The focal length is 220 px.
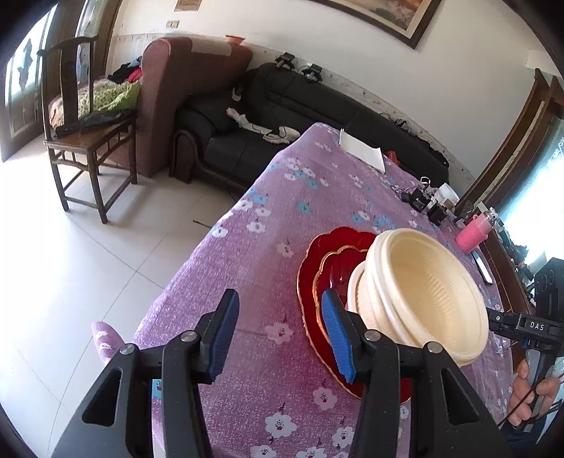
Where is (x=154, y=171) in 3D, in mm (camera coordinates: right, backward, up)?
(-851, -1230, 444)

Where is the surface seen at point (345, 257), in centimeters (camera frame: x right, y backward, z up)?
(7.1, -23.0, -2.2)

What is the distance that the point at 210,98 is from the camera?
44.03 inches

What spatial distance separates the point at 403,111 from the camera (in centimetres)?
137.2

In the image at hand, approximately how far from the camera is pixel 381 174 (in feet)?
2.006

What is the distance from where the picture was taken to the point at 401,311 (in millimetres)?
116

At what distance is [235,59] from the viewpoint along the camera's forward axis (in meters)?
1.155

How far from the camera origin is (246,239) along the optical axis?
0.231 m

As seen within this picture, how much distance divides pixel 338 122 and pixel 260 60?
873 millimetres

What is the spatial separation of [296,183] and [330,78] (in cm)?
161.7

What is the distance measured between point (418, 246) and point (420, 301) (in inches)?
2.37

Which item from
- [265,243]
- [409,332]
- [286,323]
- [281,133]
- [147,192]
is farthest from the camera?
[281,133]

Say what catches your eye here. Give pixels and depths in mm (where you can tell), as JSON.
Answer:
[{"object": "wooden chair", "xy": [85, 141]}, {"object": "purple flowered tablecloth", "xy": [268, 247], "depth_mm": 233}, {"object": "black sofa", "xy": [282, 106], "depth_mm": 1369}, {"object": "pink bottle", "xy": [472, 233]}]

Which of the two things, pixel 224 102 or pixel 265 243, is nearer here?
pixel 265 243

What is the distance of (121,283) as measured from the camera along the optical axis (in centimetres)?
78.4

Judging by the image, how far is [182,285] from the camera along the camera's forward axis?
0.566 feet

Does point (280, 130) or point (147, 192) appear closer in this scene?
point (147, 192)

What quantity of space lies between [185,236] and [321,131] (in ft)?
2.805
